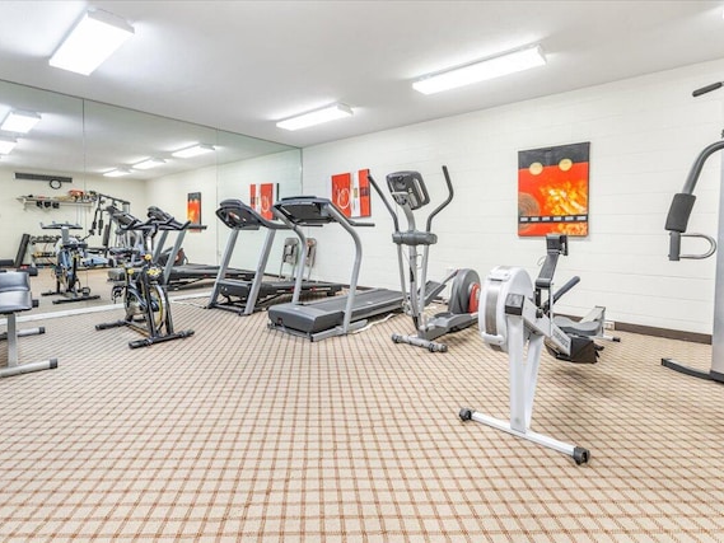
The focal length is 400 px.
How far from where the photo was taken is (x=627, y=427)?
7.17 ft

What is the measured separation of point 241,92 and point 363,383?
3.99 meters

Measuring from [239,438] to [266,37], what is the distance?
10.9 ft

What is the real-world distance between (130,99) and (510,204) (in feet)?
17.0

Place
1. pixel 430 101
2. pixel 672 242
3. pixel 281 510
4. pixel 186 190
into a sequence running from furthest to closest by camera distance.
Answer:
1. pixel 186 190
2. pixel 430 101
3. pixel 672 242
4. pixel 281 510

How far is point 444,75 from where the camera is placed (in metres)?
4.30

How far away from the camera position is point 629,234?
431 centimetres

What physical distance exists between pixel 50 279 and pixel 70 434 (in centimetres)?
565

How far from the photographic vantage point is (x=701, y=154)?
1783mm

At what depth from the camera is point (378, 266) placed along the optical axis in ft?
22.8

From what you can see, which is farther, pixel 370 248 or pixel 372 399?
pixel 370 248

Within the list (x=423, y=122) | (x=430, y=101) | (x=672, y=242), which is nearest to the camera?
(x=672, y=242)

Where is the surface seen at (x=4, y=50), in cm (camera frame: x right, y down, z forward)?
(-338, -210, 390)

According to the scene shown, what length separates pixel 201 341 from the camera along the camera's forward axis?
4.07 meters

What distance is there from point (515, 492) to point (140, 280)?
3890mm

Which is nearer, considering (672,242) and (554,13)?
(672,242)

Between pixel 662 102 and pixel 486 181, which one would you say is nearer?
pixel 662 102

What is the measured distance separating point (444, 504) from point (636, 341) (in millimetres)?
3468

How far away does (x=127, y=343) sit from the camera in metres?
3.96

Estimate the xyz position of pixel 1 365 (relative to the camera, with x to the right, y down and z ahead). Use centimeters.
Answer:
(-288, 76, 330)

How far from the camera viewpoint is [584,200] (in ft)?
15.0

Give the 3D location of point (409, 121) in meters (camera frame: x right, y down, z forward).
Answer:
(0.75, -2.36, 6.19)

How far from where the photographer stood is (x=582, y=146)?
457cm
